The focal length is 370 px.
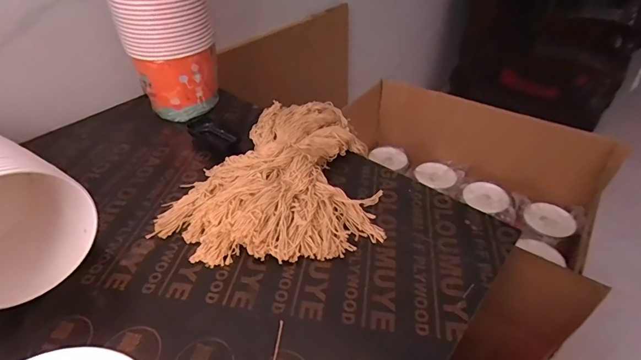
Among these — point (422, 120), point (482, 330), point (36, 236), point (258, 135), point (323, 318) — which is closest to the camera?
point (323, 318)

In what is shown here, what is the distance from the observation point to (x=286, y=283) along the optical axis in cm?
45.5

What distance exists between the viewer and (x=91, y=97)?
2.544 feet

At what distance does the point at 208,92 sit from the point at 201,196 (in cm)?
30.7

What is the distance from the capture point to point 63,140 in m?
0.690

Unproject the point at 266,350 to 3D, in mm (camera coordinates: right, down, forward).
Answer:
(-57, 182, 393)

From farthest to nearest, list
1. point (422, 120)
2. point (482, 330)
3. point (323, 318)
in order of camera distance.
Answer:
1. point (422, 120)
2. point (482, 330)
3. point (323, 318)

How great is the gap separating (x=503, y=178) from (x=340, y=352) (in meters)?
1.005

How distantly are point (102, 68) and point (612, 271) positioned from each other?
1800 mm

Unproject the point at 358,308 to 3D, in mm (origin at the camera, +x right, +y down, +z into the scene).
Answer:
(45, 150, 429)

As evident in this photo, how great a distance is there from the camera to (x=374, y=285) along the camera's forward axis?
0.452 metres

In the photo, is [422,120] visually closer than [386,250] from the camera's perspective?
No

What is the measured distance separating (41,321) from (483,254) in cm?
54.1

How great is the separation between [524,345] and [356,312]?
0.574 meters

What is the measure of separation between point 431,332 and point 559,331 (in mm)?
484

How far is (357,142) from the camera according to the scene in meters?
0.662

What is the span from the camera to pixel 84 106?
772mm

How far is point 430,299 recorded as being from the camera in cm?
43.5

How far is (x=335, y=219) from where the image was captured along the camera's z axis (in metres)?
0.517

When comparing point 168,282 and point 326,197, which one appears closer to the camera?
point 168,282

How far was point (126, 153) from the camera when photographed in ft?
2.208

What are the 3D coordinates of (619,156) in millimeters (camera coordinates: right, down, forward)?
(794, -62, 980)

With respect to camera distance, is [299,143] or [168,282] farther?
[299,143]
